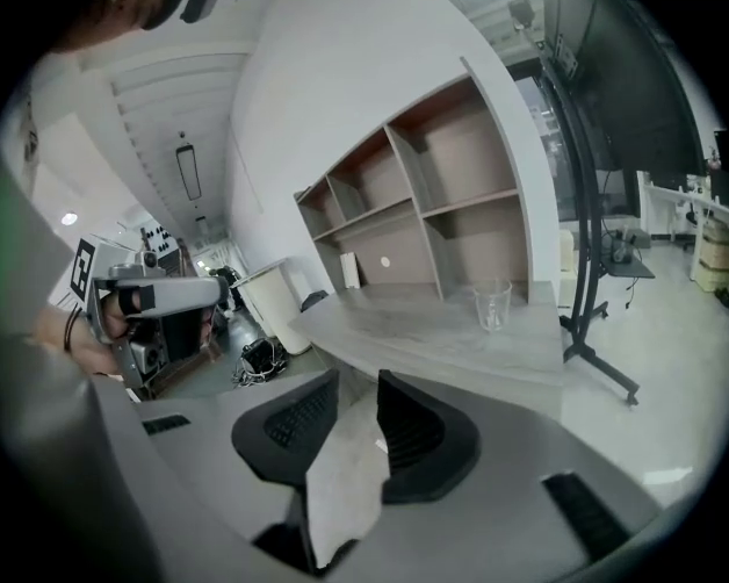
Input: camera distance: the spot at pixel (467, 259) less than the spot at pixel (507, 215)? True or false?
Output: false
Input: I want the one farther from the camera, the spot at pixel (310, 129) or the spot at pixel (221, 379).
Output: the spot at pixel (221, 379)
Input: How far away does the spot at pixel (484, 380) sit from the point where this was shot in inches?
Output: 10.0 inches
